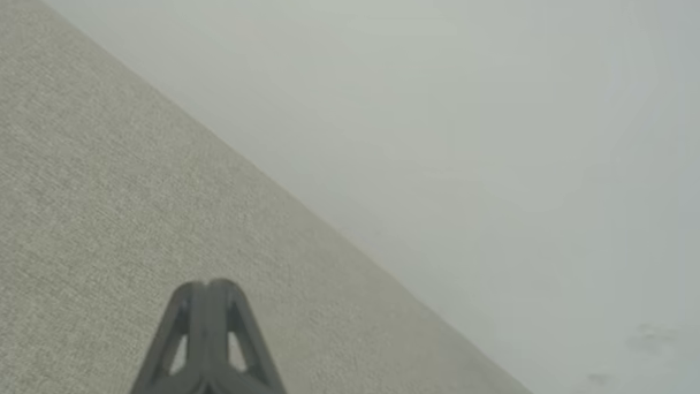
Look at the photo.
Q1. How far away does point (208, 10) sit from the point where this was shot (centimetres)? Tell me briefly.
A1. Roughly 60.6cm.

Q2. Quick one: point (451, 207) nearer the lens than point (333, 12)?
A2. No.

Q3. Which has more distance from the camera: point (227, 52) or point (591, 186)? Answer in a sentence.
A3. Point (591, 186) is deeper.

